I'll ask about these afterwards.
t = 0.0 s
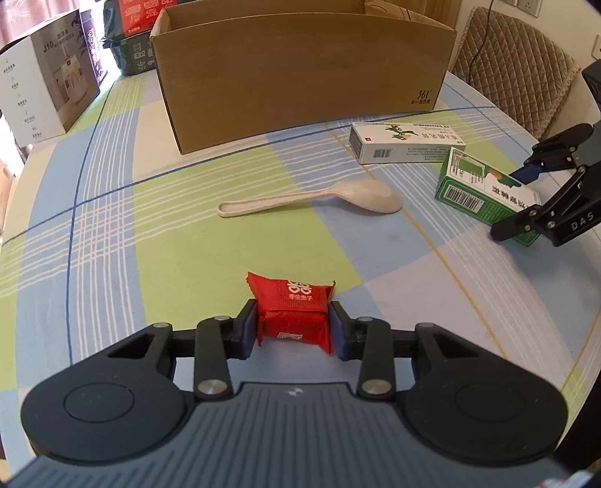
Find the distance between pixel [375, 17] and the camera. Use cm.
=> 19.7
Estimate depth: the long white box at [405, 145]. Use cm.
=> 24.6
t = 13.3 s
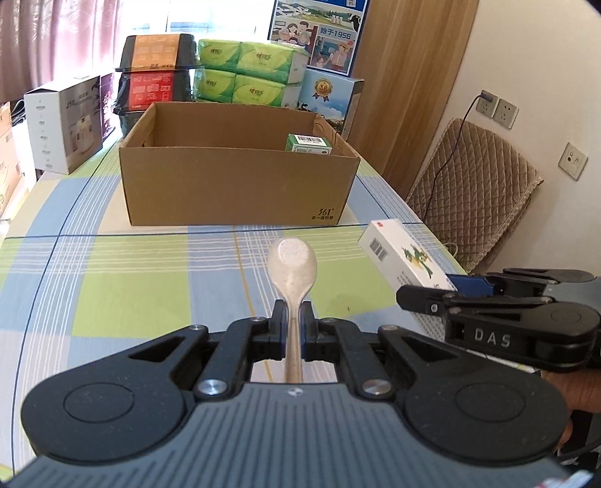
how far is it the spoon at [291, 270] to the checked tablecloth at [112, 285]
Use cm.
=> 25.6
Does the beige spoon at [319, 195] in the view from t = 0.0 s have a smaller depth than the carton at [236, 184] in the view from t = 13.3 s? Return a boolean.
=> true
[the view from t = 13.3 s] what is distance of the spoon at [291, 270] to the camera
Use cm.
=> 16.9
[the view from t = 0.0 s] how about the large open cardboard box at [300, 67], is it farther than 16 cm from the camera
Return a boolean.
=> true
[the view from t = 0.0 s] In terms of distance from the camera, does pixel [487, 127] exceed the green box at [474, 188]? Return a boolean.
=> true
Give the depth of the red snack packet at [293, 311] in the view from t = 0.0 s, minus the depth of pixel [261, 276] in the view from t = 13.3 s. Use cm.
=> -22.1
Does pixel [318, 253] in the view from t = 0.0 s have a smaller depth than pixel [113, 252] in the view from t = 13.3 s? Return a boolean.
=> true
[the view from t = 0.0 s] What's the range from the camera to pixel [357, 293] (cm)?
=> 18.2
